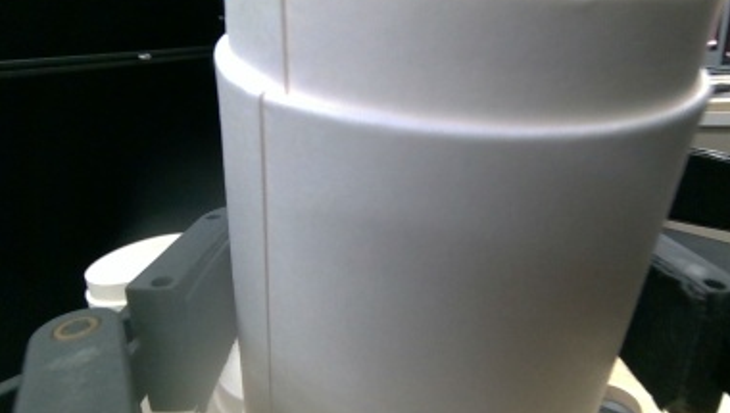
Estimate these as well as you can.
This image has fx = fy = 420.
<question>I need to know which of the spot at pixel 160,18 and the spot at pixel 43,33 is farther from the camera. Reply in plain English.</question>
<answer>It would be the spot at pixel 160,18.</answer>
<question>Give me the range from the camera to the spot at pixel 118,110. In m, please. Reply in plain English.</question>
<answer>The spot at pixel 118,110 sits about 1.252 m away.</answer>
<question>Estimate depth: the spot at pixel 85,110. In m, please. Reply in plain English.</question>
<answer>Around 1.186 m.</answer>
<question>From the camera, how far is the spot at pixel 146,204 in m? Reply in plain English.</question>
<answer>1.380 m or so.</answer>
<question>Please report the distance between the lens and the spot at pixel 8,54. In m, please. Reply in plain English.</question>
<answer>About 1.037 m.</answer>
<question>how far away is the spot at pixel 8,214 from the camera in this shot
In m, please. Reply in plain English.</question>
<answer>Around 1.085 m.</answer>
